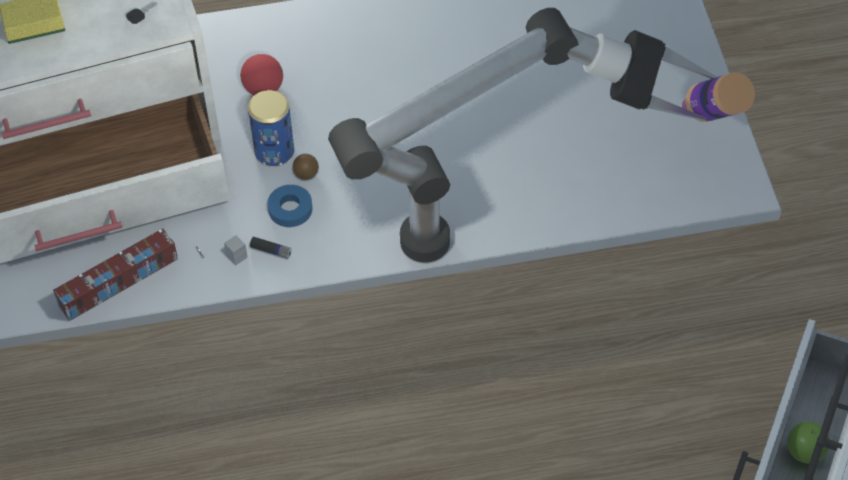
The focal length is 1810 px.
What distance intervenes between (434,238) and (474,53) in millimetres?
420

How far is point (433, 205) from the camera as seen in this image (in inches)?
108.40

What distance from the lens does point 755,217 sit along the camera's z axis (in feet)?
9.517

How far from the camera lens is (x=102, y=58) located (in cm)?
275.2

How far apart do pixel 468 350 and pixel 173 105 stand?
82.7 cm

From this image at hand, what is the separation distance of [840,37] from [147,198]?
5.742 ft

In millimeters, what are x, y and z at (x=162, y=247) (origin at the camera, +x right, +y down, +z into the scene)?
(-407, 12, 2813)

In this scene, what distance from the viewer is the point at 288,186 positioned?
291.2cm

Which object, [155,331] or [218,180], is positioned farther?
[155,331]

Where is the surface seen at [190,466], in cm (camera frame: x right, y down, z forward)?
(-43.0, 41.7, 332.8)

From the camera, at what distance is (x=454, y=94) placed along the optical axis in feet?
8.745

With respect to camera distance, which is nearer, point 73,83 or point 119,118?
point 73,83

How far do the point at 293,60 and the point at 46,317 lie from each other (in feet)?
2.069

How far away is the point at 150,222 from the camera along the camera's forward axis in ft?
9.510

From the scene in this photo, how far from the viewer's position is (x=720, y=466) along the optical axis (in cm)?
331.3

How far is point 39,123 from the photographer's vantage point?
2.759m

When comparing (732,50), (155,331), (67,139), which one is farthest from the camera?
(732,50)

